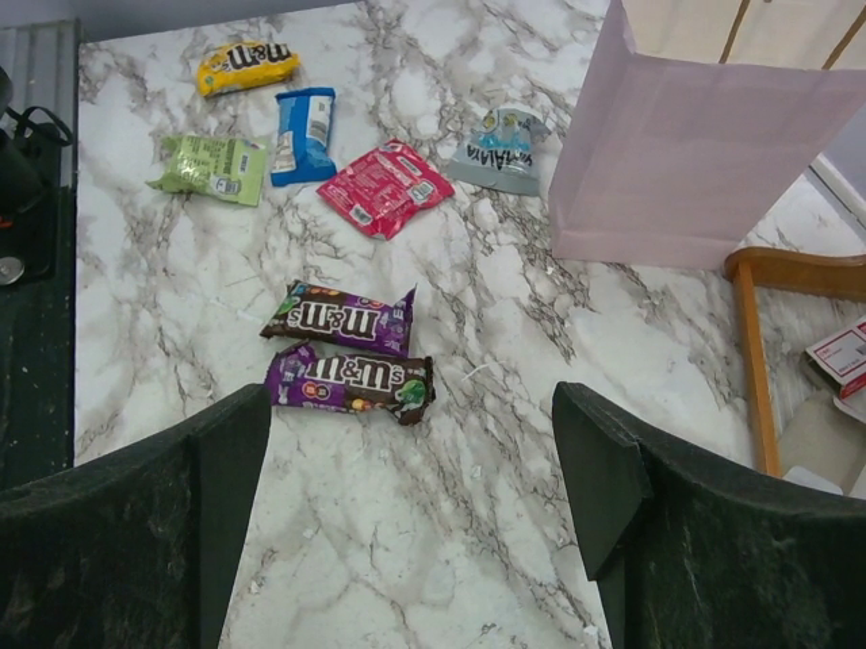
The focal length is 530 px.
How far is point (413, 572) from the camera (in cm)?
35.0
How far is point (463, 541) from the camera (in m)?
0.36
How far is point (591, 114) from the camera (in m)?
0.37
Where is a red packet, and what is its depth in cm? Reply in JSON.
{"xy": [389, 183], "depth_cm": 50.4}
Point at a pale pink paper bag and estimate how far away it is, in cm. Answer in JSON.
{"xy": [681, 152], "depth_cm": 35.6}
